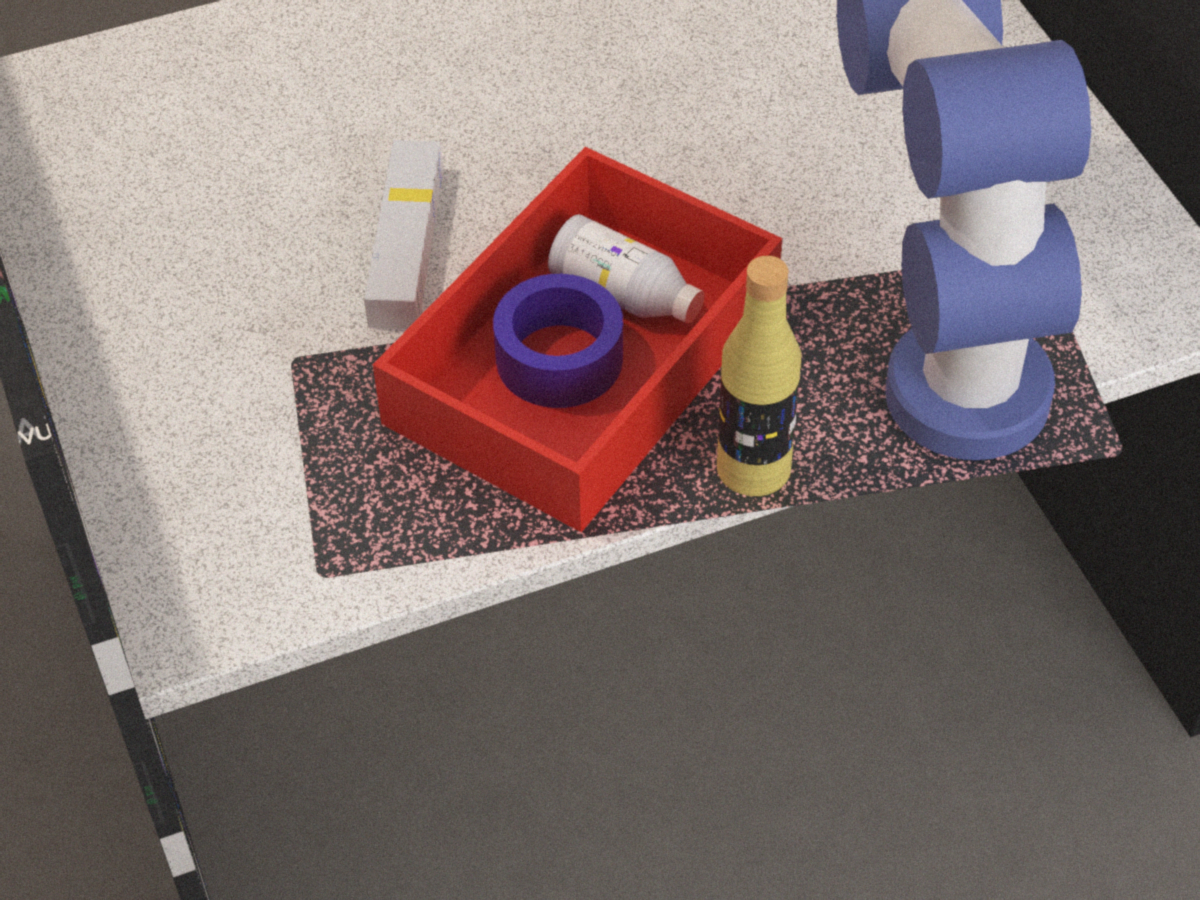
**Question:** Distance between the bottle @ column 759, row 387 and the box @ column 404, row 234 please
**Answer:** 0.40m

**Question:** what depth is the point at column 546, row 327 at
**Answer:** 1.85m

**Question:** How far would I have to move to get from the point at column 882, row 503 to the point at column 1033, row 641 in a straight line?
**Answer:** 0.25m

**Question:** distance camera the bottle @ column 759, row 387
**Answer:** 1.63m

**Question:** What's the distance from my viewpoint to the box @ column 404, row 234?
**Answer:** 1.87m

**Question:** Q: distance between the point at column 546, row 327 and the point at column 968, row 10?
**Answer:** 0.44m

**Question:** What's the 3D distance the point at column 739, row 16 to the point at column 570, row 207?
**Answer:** 0.34m

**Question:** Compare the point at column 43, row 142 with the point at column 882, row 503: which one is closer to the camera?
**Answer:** The point at column 43, row 142

